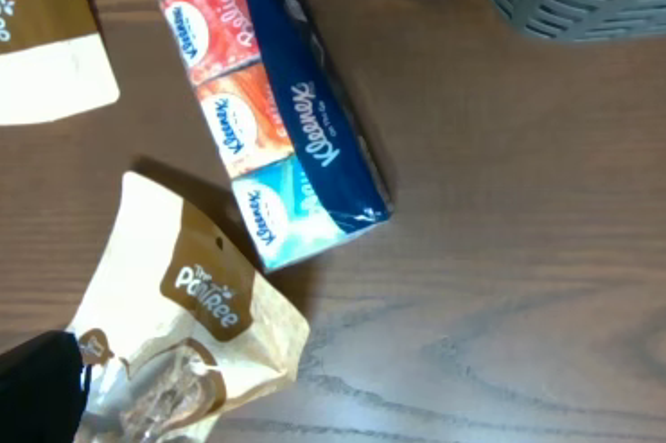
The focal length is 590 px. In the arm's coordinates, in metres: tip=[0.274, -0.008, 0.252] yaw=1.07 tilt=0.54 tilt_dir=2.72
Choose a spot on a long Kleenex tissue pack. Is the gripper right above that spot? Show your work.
Long Kleenex tissue pack: at (273, 104)
Where the gripper would land: (378, 251)
Error right in the picture: about -0.054 m
Error up in the picture: about 0.080 m
Picture right, in the arm's axes = (cos(yaw), sin(yaw)) = (cos(1.07), sin(1.07)) = (0.480, 0.877)
Picture up, in the arm's axes = (-sin(yaw), cos(yaw)) = (-0.877, 0.480)
Move = error right * picture right + error up * picture up = -0.054 * (0.480, 0.877) + 0.080 * (-0.877, 0.480) = (-0.096, -0.009) m
Target = tip + move = (0.274, -0.008) + (-0.096, -0.009) = (0.178, -0.017) m
Distance to move = sqrt((-0.096)^2 + (-0.009)^2) = 0.096 m
Lined up (within 0.02 m)? 0.096 >= 0.02, so no
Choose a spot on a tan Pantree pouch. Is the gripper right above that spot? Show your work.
Tan Pantree pouch: at (189, 330)
Where the gripper would land: (378, 251)
Error right in the picture: about -0.107 m
Error up in the picture: about -0.045 m
Picture right, in the arm's axes = (cos(yaw), sin(yaw)) = (cos(1.07), sin(1.07)) = (0.480, 0.877)
Picture up, in the arm's axes = (-sin(yaw), cos(yaw)) = (-0.877, 0.480)
Move = error right * picture right + error up * picture up = -0.107 * (0.480, 0.877) + (-0.045) * (-0.877, 0.480) = (-0.012, -0.115) m
Target = tip + move = (0.274, -0.008) + (-0.012, -0.115) = (0.262, -0.123) m
Distance to move = sqrt((-0.012)^2 + (-0.115)^2) = 0.116 m
Lined up (within 0.02 m)? 0.116 >= 0.02, so no
